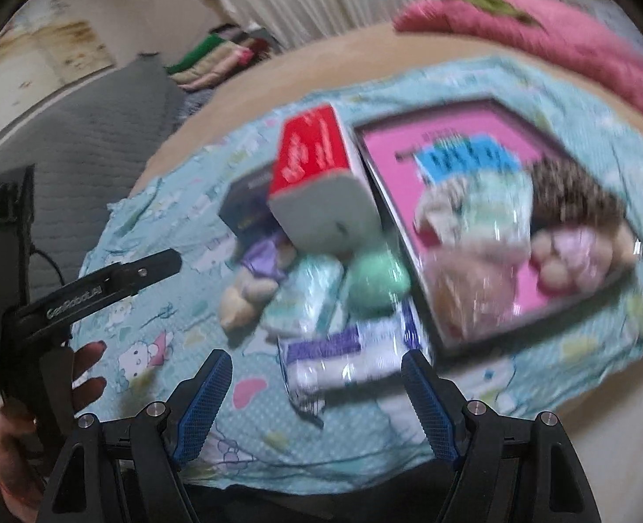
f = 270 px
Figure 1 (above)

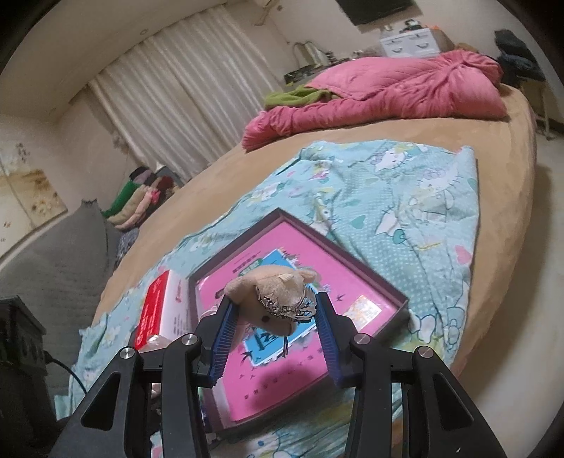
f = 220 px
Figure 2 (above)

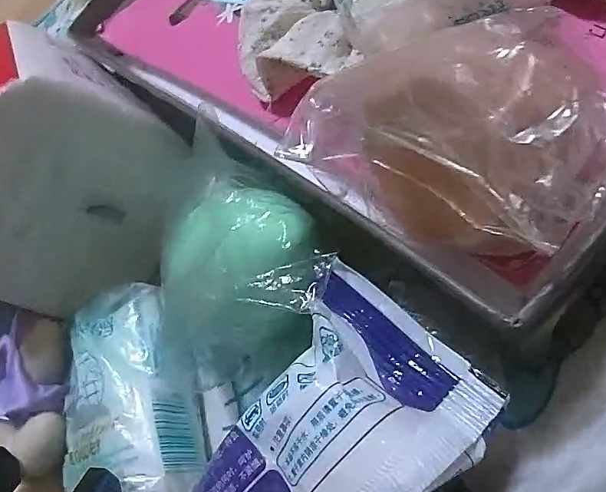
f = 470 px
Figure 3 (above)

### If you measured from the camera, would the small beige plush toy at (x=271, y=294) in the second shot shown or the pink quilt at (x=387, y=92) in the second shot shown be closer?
The small beige plush toy.

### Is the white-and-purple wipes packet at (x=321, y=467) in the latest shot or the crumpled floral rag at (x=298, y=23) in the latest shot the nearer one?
The white-and-purple wipes packet.

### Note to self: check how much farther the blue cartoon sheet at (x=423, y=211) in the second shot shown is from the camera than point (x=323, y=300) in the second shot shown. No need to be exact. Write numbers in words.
Thirteen centimetres.

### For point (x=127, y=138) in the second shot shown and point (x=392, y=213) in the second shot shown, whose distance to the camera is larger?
Point (x=127, y=138) in the second shot shown.

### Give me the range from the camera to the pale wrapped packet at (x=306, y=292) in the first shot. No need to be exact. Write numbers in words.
Twenty-two centimetres.

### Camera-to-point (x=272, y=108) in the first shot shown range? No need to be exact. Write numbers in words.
Sixty-one centimetres.

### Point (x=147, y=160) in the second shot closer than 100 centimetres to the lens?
No.

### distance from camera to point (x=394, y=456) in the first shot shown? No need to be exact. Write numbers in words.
Fourteen centimetres.

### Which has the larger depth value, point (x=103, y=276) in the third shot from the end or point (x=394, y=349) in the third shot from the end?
Point (x=394, y=349) in the third shot from the end.

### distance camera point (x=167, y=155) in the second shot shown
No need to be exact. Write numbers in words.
Two hundred forty-two centimetres.

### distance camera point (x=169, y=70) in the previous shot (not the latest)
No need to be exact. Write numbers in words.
One hundred ninety-five centimetres.

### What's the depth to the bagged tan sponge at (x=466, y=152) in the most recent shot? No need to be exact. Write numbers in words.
Seven centimetres.

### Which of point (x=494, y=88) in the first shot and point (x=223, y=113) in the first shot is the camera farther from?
Point (x=223, y=113) in the first shot.

